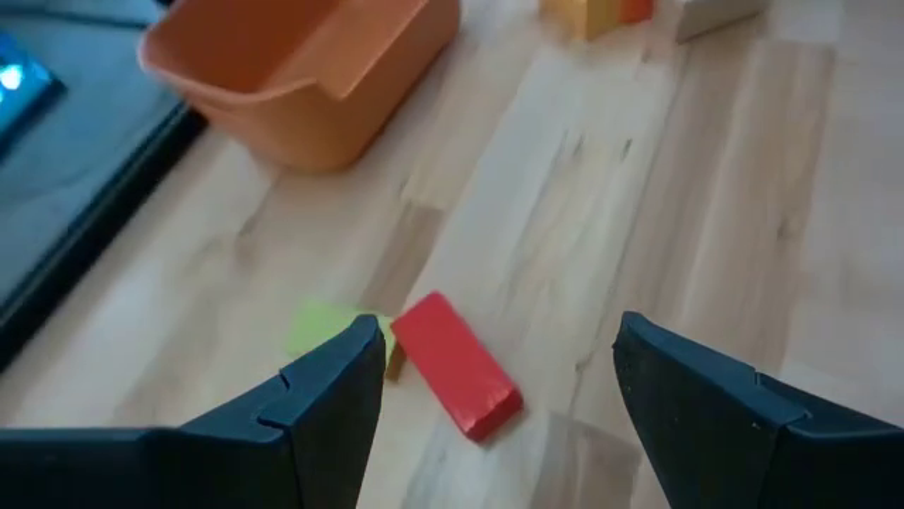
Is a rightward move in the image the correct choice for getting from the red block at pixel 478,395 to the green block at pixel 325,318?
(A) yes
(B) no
(B)
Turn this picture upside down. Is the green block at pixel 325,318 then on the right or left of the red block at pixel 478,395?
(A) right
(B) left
(A)
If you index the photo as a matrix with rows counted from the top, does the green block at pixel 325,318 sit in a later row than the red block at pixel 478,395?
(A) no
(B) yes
(A)
